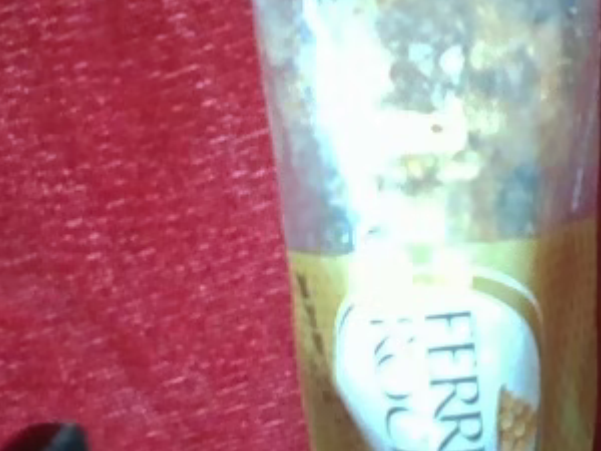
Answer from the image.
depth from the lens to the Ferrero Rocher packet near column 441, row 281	134 mm.
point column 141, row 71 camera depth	178 mm.
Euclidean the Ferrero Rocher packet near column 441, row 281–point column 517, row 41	29 mm.
